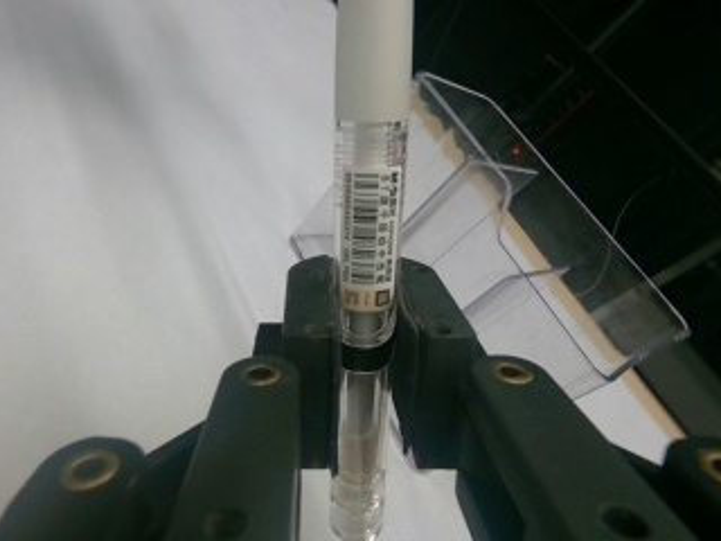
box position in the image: (514,271)
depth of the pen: 7.5 centimetres
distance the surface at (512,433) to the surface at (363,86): 5.1 centimetres
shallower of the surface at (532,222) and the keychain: Not found
